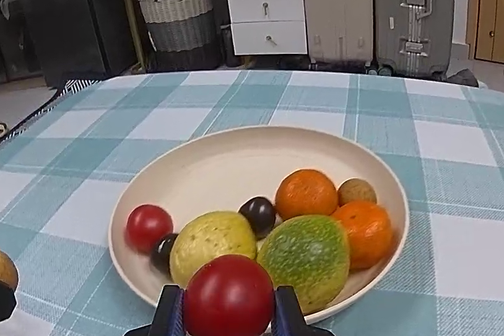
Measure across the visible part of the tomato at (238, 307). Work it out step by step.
Physical span ≈ 2.8 cm
Endpoints: (188, 282), (269, 322)
Span in pixels = √((269 − 188)² + (322 − 282)²) = 90 px
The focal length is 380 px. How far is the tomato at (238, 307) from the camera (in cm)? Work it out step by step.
Depth = focal length × physical span ÷ span in pixels = 380 × 2.8 ÷ 90 = 11.8 cm
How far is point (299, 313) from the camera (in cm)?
10.4
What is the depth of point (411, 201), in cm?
26.3
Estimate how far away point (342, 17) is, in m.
1.418
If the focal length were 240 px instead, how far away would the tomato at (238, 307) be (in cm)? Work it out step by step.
Depth = focal length × physical span ÷ span in pixels = 240 × 2.8 ÷ 90 = 7.5 cm
